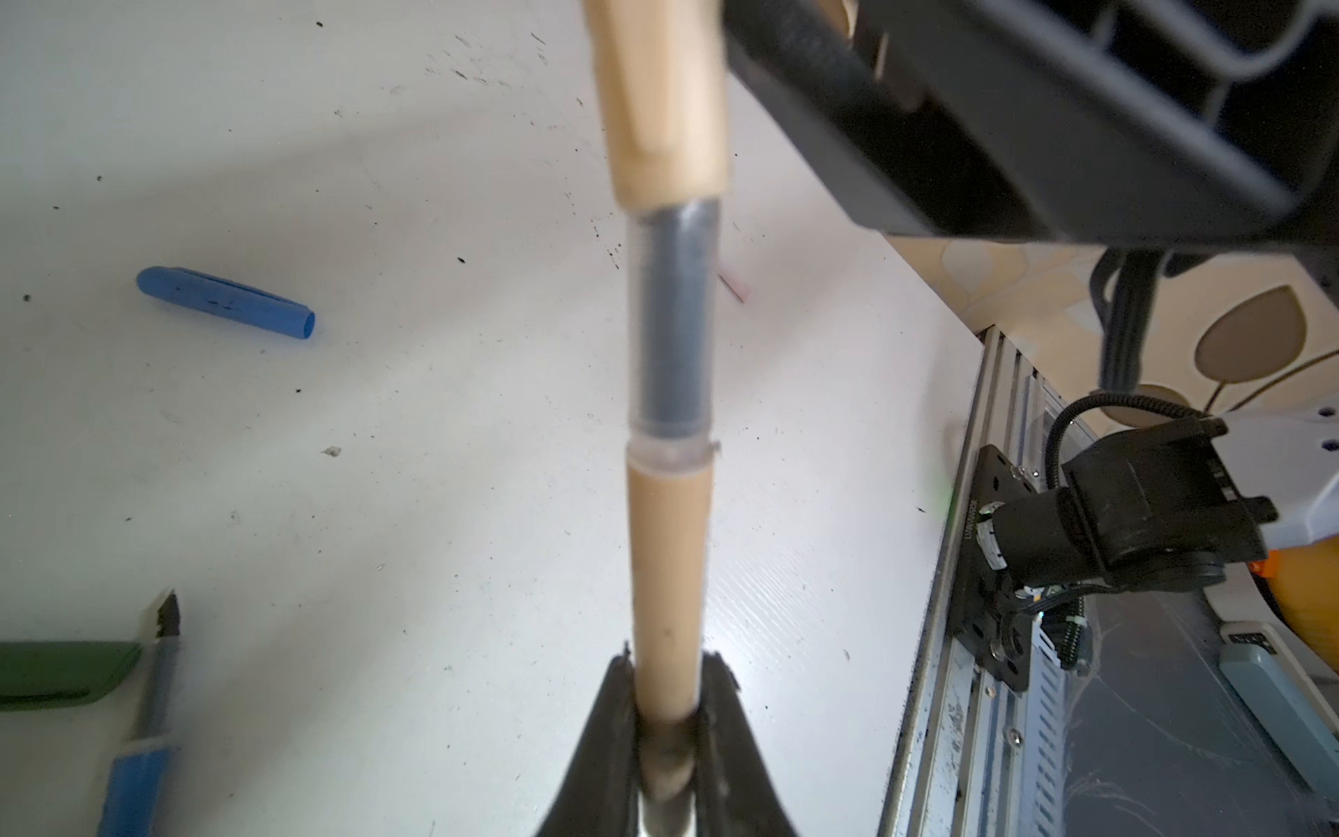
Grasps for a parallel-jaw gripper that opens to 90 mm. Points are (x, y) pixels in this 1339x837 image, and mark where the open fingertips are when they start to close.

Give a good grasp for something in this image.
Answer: [[123, 263], [335, 348]]

